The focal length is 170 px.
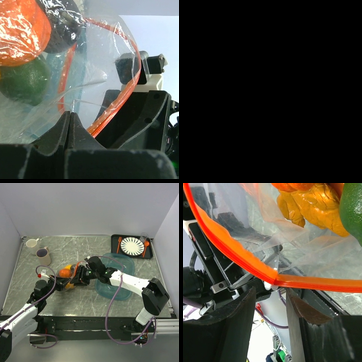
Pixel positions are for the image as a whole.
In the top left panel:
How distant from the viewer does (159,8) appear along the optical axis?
0.81 metres

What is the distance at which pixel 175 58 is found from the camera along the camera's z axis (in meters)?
0.82

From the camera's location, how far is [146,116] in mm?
187

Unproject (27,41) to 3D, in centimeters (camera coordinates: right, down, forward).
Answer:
(-6.7, -5.1, 18.1)

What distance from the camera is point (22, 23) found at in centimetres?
17.7

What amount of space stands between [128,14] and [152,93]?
0.78m

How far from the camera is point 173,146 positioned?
26.2cm

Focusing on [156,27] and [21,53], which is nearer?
[21,53]

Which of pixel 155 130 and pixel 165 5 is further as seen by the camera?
pixel 165 5

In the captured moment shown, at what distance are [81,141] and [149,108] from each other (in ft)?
0.43

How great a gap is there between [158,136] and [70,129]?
126 mm

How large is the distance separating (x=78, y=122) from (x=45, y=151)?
0.05 m

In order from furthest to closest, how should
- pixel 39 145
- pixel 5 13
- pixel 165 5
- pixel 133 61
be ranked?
pixel 165 5 > pixel 133 61 > pixel 5 13 > pixel 39 145

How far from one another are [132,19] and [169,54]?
24.6 centimetres

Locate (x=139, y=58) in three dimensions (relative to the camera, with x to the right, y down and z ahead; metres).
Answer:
(0.065, -0.040, 0.230)

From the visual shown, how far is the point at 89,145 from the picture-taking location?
0.256 feet

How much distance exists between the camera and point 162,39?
2.764 feet

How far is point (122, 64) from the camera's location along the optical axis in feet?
0.79

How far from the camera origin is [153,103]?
0.646ft

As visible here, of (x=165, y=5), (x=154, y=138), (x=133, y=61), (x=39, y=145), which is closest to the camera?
(x=39, y=145)

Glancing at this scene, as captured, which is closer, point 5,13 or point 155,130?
point 5,13

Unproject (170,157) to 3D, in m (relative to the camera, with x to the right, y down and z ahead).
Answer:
(0.125, 0.105, 0.271)

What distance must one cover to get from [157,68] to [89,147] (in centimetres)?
19.9
